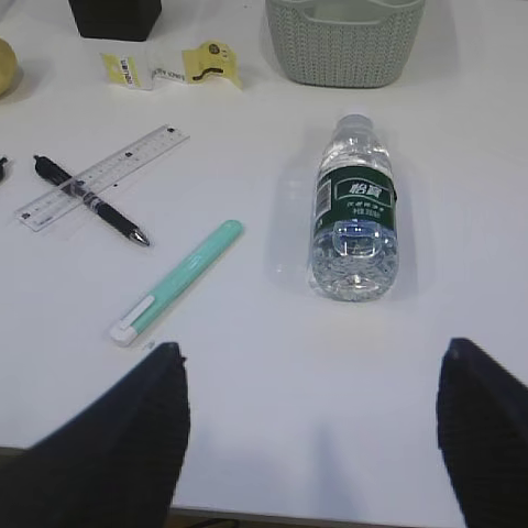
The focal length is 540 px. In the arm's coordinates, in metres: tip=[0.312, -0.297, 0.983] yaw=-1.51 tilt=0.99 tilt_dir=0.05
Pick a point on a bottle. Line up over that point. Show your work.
Bottle: at (356, 210)
Where the gripper would land: (299, 498)
Offset right in the picture ~ 0.039 m
Offset up in the picture ~ 0.171 m
Picture right, in the arm's axes = (cos(yaw), sin(yaw)) = (cos(-1.51), sin(-1.51)) = (0.061, -0.998)
Picture up, in the arm's axes = (-sin(yaw), cos(yaw)) = (0.998, 0.061)
Move = offset right * picture right + offset up * picture up = 0.039 * (0.061, -0.998) + 0.171 * (0.998, 0.061) = (0.173, -0.028) m
Goal = tip + move = (0.312, -0.297) + (0.173, -0.028) = (0.485, -0.325) m
Length of the move = sqrt(0.173**2 + (-0.028)**2) = 0.175 m
Lined up before moving (within 0.02 m)? 0.175 >= 0.02, so no
